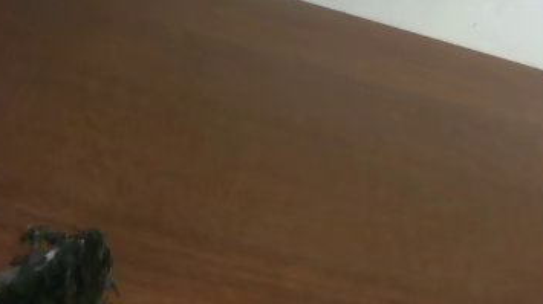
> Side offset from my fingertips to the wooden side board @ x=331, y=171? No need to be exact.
1 cm left
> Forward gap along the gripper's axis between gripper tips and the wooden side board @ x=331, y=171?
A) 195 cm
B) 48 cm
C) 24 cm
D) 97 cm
C) 24 cm
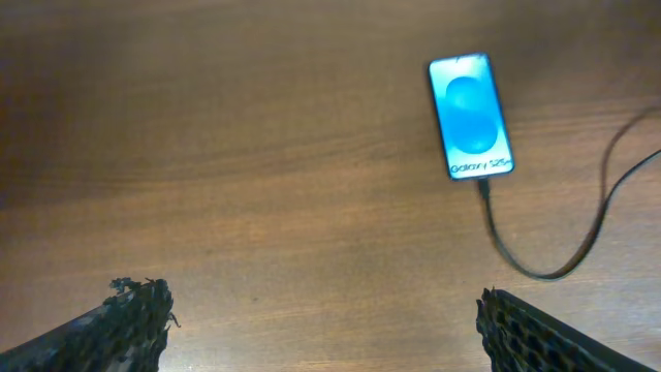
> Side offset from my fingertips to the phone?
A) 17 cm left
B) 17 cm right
B) 17 cm right
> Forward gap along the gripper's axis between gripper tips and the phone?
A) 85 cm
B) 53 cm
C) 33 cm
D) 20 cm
C) 33 cm
